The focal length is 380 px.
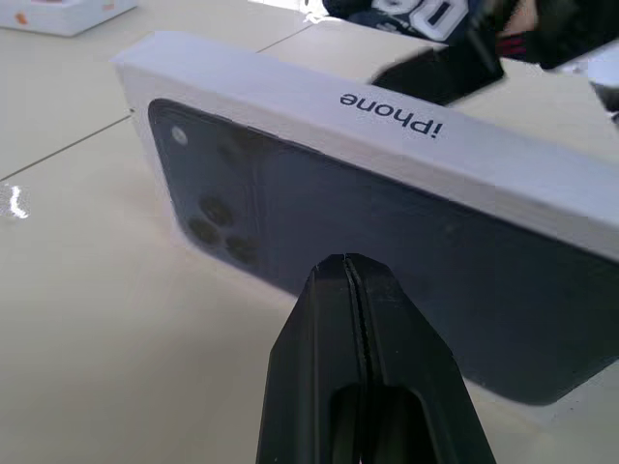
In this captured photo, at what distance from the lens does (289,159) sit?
0.365ft

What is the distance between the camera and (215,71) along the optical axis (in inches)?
4.51

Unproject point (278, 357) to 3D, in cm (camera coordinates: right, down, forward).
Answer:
(-0.6, 2.1, 6.6)

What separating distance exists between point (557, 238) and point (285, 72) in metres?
0.084

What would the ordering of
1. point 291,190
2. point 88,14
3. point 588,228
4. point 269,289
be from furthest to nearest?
point 88,14, point 269,289, point 291,190, point 588,228

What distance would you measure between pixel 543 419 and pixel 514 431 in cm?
1.2

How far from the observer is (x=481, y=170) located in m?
0.088

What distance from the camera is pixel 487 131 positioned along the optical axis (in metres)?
0.095

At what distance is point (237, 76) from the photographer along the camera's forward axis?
0.368 ft

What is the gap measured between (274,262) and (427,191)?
0.072 meters

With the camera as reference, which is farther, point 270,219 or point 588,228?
point 270,219

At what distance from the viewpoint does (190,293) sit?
0.172m

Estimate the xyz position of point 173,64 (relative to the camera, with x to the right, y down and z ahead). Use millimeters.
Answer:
(-42, -53, 117)

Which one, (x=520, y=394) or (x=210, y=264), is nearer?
(x=520, y=394)

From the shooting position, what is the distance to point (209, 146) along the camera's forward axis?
125 mm

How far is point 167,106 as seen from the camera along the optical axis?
0.405 ft

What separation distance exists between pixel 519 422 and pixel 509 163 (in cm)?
10.5

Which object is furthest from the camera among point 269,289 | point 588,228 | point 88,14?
point 88,14

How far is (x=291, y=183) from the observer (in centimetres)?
11.7

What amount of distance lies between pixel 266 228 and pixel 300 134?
0.146 ft

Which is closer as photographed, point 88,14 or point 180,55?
point 180,55

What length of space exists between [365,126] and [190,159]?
6.8 cm

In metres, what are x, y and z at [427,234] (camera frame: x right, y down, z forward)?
(0.032, 0.000, 0.104)
